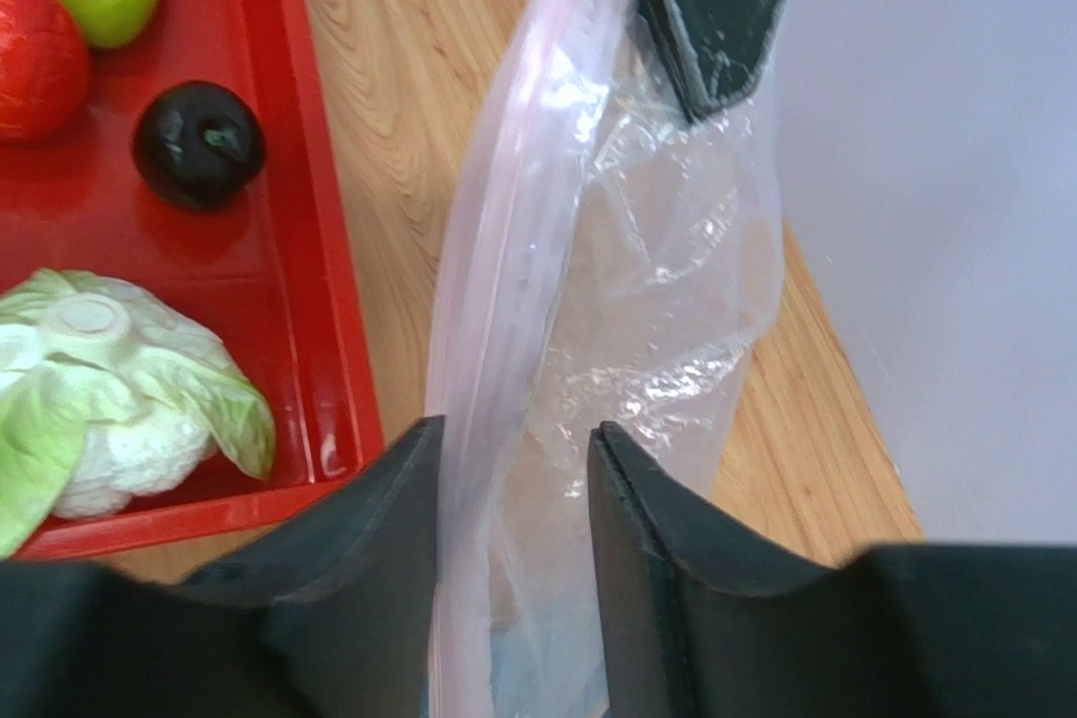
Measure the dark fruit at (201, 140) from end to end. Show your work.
Physical size ≈ 6.4 cm
Opposite edges: (152, 190), (241, 100)
Apparent size = √((241 - 152)² + (190 - 100)²) = 127 px
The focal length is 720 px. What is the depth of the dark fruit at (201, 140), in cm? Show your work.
Distance from the camera = focal length × physical size / apparent size = 720 × 6.4 / 127 = 36.3 cm
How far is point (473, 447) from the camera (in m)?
0.132
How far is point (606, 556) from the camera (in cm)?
12.8
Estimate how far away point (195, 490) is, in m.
0.332
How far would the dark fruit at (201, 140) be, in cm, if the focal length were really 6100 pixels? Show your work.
Distance from the camera = focal length × physical size / apparent size = 6100 × 6.4 / 127 = 307.4 cm
